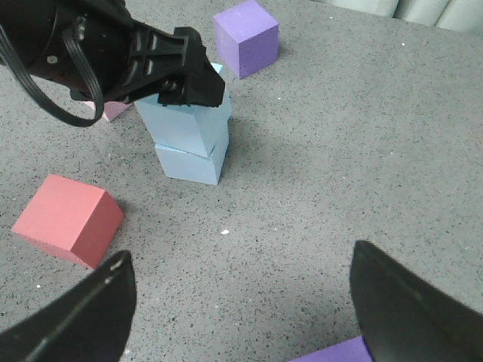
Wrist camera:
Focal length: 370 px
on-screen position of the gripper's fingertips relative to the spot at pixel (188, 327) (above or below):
above
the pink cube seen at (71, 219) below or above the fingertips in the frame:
above
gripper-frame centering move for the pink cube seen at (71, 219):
left by 152 mm, then down by 83 mm
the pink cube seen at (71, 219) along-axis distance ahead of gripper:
195 mm
